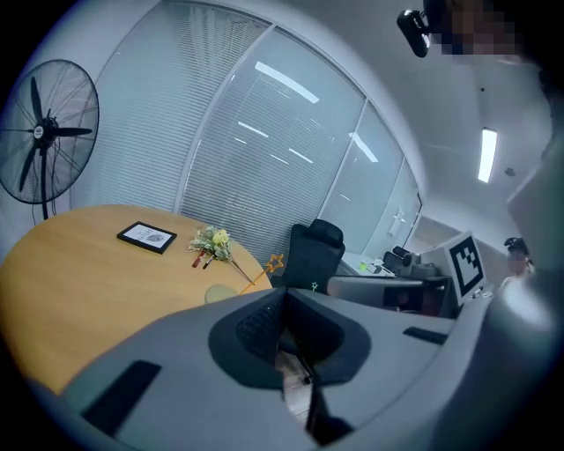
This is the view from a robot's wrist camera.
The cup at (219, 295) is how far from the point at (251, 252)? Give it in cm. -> 85.2 cm
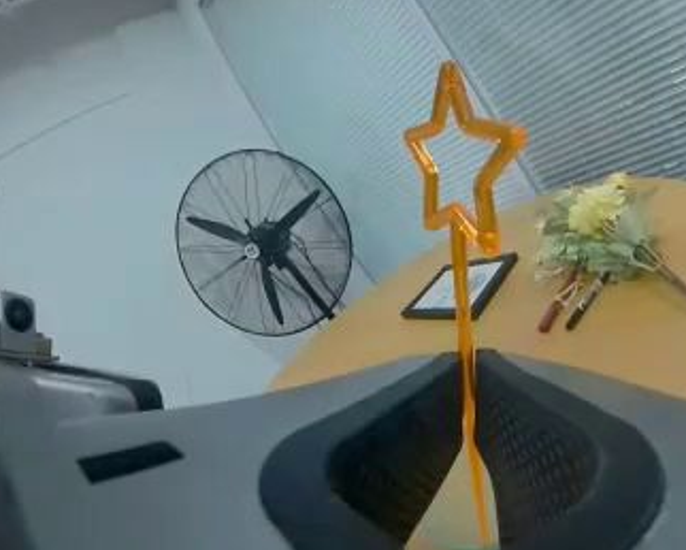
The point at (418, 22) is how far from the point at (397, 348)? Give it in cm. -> 79.4 cm
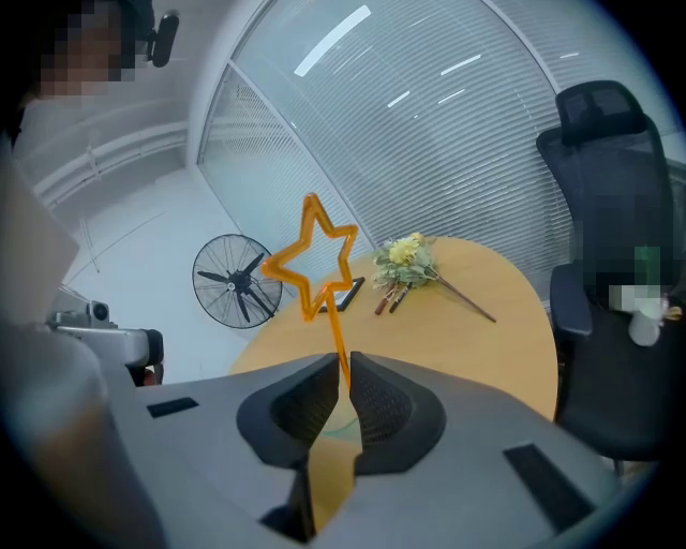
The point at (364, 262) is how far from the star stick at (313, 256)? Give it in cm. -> 55.5 cm
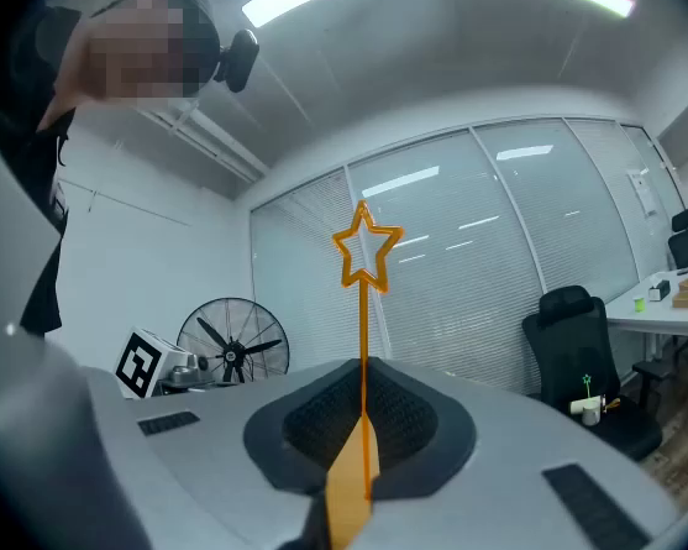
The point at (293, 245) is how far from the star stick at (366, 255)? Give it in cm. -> 64.7 cm
